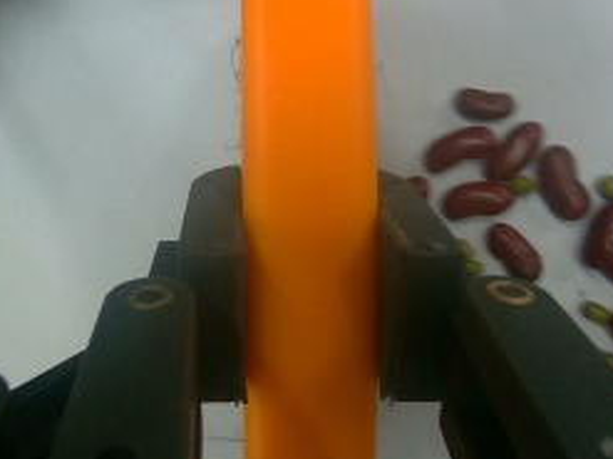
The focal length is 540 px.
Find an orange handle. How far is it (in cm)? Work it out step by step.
Location: (311, 187)
Endpoints: (244, 218), (375, 218)
Size in the image = 375 - 244 = 131 px
True size ~ 1.8 cm
Depth = focal length * true size / size in the image = 540 * 1.8 / 131 = 7.4 cm
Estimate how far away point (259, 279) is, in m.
0.074
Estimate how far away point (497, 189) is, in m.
0.130
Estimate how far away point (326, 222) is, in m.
0.073
